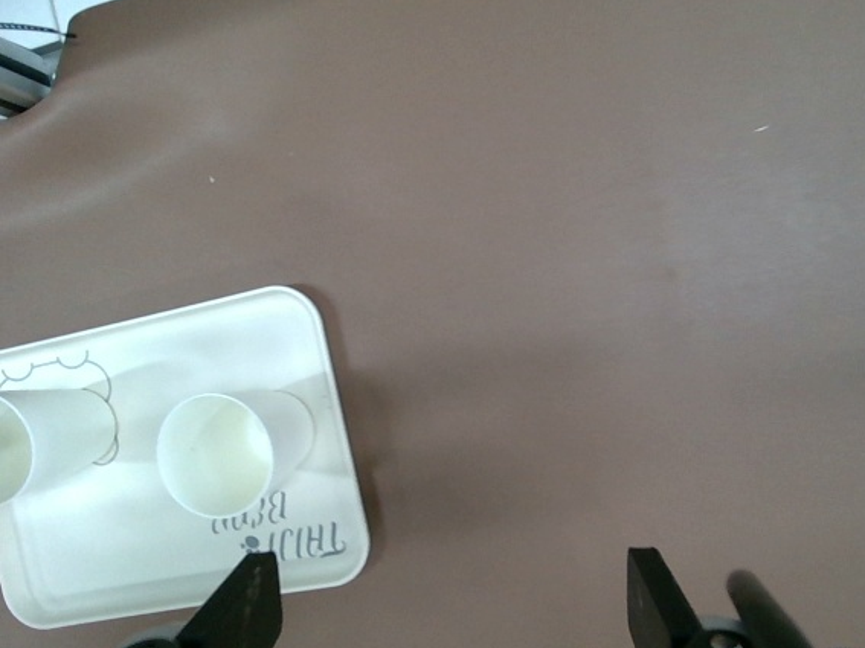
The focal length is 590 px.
Input: From the wrist camera's view, if the gripper slides left, is it moving toward or away from the free cup?
Output: toward
Input: If this photo were rotated a quarter turn clockwise, which part would the free cup end up in, top or bottom?
Output: top
